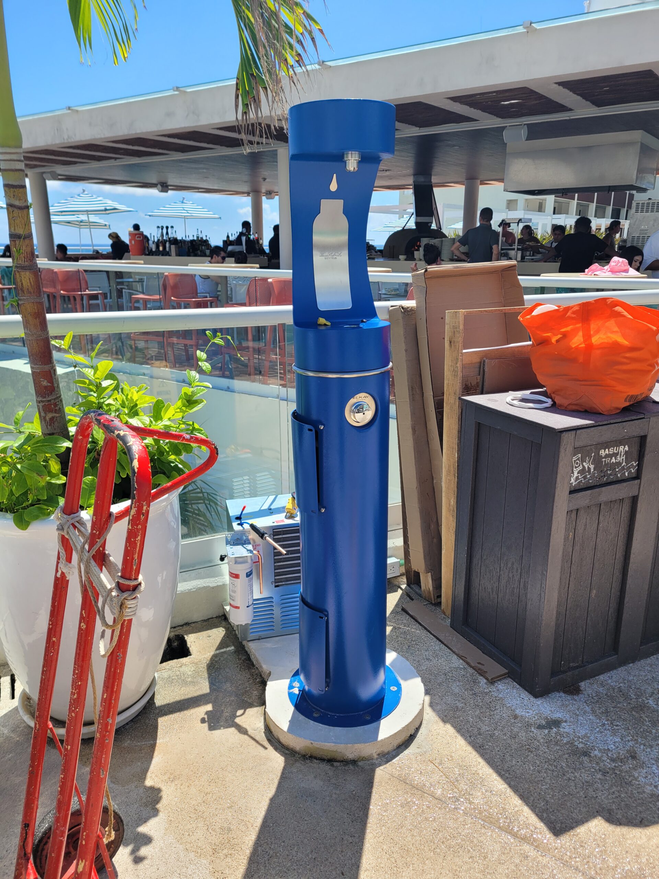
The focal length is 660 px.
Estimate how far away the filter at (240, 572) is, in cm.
226.0
